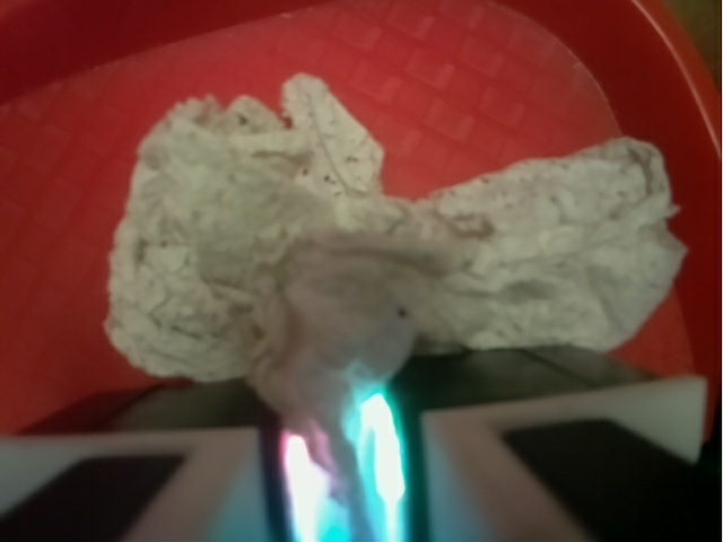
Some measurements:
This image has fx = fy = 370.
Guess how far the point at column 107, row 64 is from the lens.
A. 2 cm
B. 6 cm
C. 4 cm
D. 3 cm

B. 6 cm

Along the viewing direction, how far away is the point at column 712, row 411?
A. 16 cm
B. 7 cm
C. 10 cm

B. 7 cm

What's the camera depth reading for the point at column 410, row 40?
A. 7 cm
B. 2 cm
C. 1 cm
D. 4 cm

A. 7 cm

